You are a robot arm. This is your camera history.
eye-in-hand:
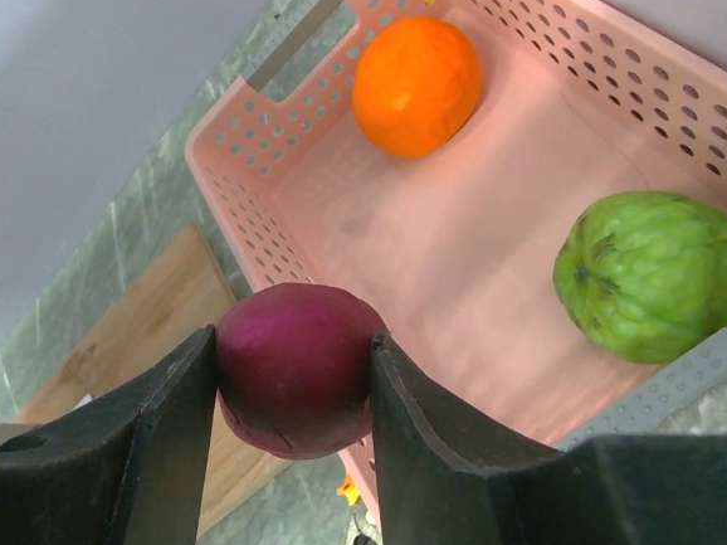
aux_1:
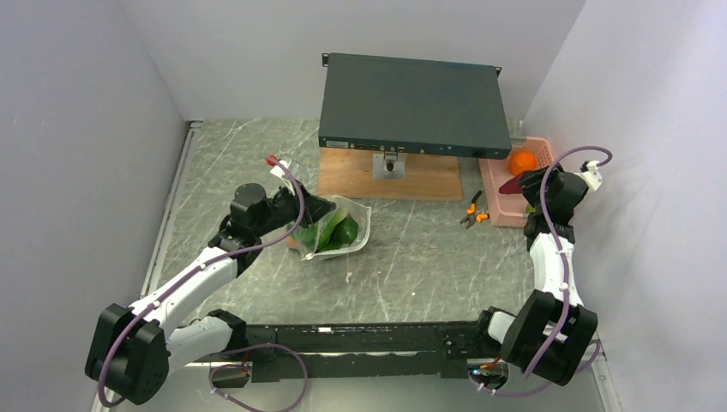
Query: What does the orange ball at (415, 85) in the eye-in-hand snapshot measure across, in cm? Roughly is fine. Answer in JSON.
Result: {"result_cm": 8}
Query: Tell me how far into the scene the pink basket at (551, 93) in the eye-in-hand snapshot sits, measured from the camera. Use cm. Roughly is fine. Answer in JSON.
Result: {"result_cm": 32}
